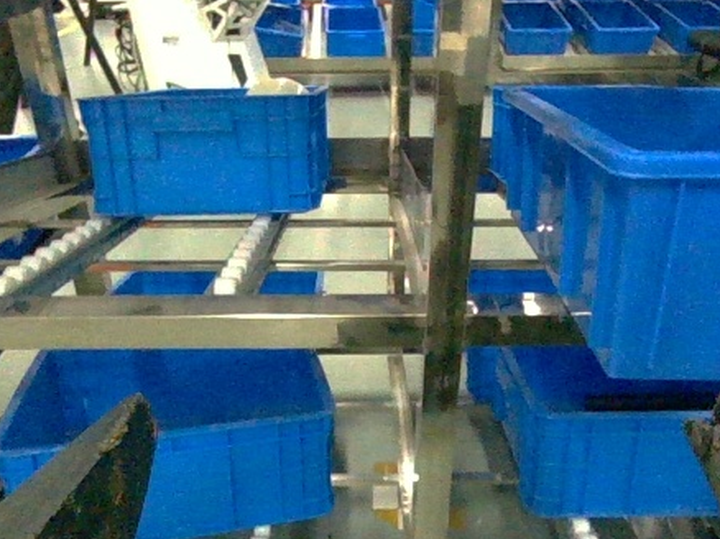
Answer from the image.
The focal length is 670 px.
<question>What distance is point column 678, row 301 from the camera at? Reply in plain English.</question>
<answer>It's roughly 45.6 centimeters from the lens.</answer>
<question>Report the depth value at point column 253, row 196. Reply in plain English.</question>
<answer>Approximately 90.6 centimeters.</answer>
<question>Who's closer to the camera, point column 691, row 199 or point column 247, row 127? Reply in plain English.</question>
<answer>Pretty sure it's point column 691, row 199.</answer>
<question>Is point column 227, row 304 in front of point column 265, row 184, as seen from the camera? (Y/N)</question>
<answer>Y</answer>
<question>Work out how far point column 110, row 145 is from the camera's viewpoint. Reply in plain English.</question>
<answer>Maybe 87.8 centimeters.</answer>
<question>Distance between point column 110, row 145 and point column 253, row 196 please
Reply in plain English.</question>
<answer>Estimated: 19.4 centimeters.</answer>
